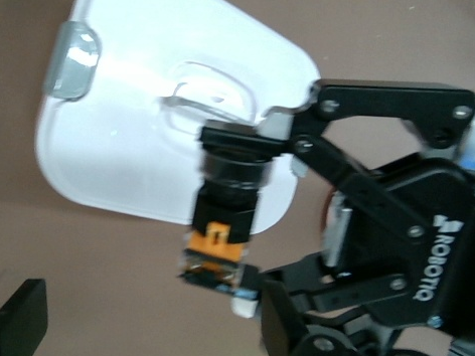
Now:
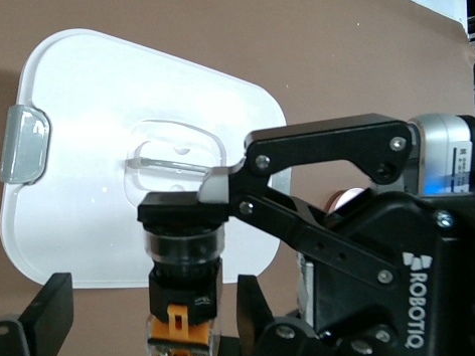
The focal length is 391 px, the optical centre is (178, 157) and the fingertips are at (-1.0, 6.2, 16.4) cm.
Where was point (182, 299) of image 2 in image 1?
[224, 218]
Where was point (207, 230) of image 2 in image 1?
[260, 161]
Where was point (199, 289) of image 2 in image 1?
[241, 212]
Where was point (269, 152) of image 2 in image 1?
[337, 98]
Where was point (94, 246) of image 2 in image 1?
[121, 172]
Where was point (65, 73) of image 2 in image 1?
out of view
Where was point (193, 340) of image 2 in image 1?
[226, 257]
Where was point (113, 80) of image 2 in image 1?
[166, 15]
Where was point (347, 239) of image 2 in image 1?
[389, 193]
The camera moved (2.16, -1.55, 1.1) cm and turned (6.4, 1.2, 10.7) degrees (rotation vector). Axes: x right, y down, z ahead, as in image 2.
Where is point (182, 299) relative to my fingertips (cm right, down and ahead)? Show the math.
Match in image 1: (224, 218)
Lens distortion: small
With the camera's turn undone = (224, 218) rotated by (-6.4, -1.2, -10.7) degrees = (232, 254)
Disparity in x = 232 - 182 = 50 px
Pixels from centre = 232 - 178 = 54 px
Depth = (focal length · move right - pixels from centre · move ahead) / disparity = (391 · 2.16 - 54 · 1.1) / 50 = (844.56 - 59.4) / 50 = 785.16 / 50 = 15.7 cm
Right of the camera = (x - centre x) · depth / focal length = (182 - 178) · 15.7 / 391 = 0.2 cm
Down from the camera = (y - centre y) · depth / focal length = (299 - 157) · 15.7 / 391 = 5.7 cm
Offset = (right, down, depth) - fingertips = (0.2, 5.7, 15.7) - (-1.0, 6.2, 16.4) = (1.2, -0.5, -0.7) cm
Is that point where the fingertips would close? yes
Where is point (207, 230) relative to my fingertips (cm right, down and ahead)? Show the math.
Match in image 1: (260, 161)
Lens distortion: small
With the camera's turn undone = (260, 161) rotated by (-6.4, -1.2, -10.7) degrees = (255, 190)
Disparity in x = 255 - 207 = 48 px
Pixels from centre = 255 - 178 = 77 px
Depth = (focal length · move right - pixels from centre · move ahead) / disparity = (391 · 2.16 - 77 · 1.1) / 48 = (844.56 - 84.7) / 48 = 759.86 / 48 = 15.8 cm
Right of the camera = (x - centre x) · depth / focal length = (207 - 178) · 15.8 / 391 = 1.2 cm
Down from the camera = (y - centre y) · depth / focal length = (230 - 157) · 15.8 / 391 = 2.9 cm
Offset = (right, down, depth) - fingertips = (1.2, 2.9, 15.8) - (-1.0, 6.2, 16.4) = (2.2, -3.3, -0.6) cm
Is that point where the fingertips would close? no
